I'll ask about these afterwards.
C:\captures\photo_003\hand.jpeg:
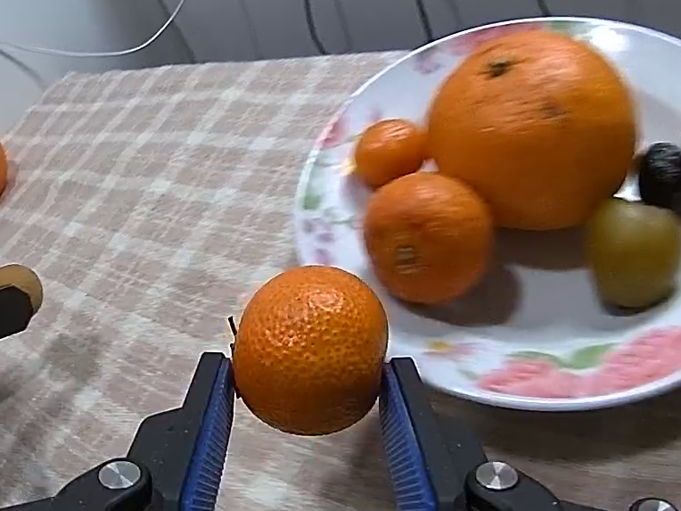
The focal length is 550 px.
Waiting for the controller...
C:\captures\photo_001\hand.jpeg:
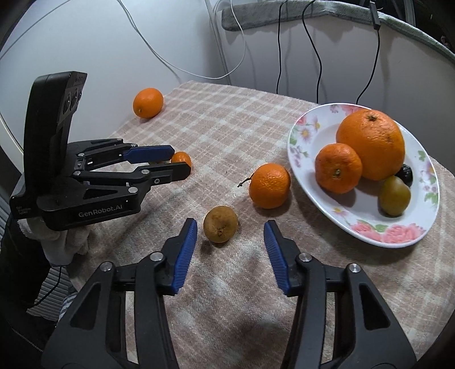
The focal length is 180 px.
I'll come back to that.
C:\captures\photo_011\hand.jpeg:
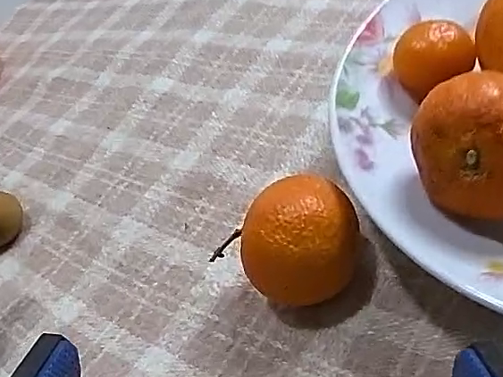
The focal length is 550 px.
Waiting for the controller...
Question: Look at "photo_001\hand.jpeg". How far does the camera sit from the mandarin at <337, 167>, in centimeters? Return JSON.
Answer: {"answer_cm": 10.4}

